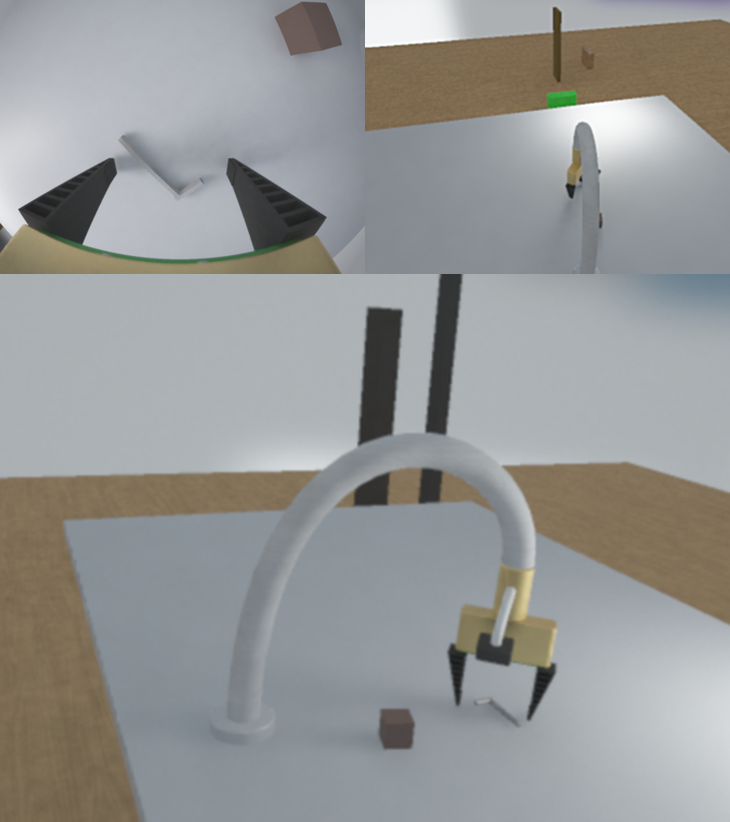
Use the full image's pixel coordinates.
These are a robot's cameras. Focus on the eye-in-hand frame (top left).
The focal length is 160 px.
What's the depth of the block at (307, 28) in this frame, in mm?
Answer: The block at (307, 28) appears at a camera distance of 70 millimetres.
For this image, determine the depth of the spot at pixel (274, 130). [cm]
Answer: In camera coordinates, the spot at pixel (274, 130) has a depth of 12.9 centimetres.
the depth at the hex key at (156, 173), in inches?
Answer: The range from the camera to the hex key at (156, 173) is 5.2 inches.
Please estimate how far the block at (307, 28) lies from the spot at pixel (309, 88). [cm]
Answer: Taking depth into account, the block at (307, 28) and the spot at pixel (309, 88) are 6.7 centimetres apart.
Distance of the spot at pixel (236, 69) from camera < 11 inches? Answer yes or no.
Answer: yes
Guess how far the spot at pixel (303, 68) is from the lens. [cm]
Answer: The z-distance from the camera to the spot at pixel (303, 68) is 11.0 centimetres.
